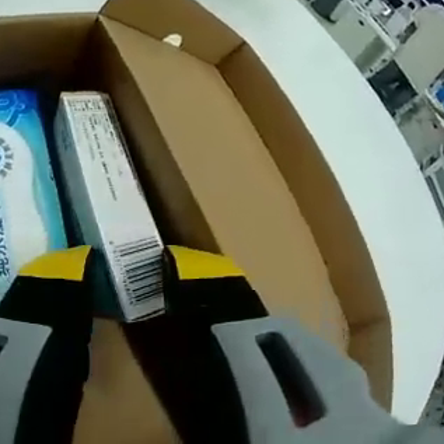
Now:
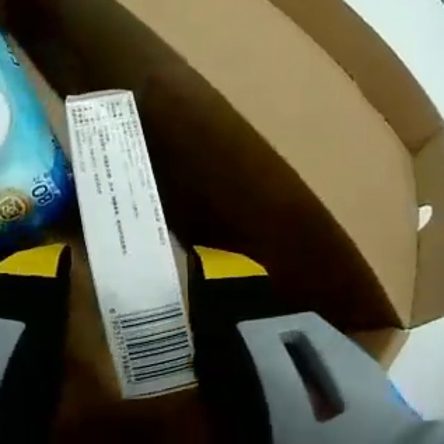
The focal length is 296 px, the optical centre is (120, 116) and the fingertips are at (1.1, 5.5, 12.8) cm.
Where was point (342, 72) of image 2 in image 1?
[319, 257]
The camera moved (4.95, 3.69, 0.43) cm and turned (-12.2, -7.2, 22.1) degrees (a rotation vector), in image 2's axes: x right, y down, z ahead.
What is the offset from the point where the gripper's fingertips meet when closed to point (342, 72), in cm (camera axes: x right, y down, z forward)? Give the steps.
Match in image 1: (319, 257)
Lens distortion: too large to triangulate
Estimated depth ≈ 16.1 cm
Right of the camera ≈ 15.4 cm
Down from the camera ≈ -3.1 cm
Offset = (right, down, depth) − fingertips = (15.4, -3.1, 16.1) − (1.1, 5.5, 12.8) = (14.3, -8.6, 3.3) cm
If I closed now, would that point be between the fingertips? no
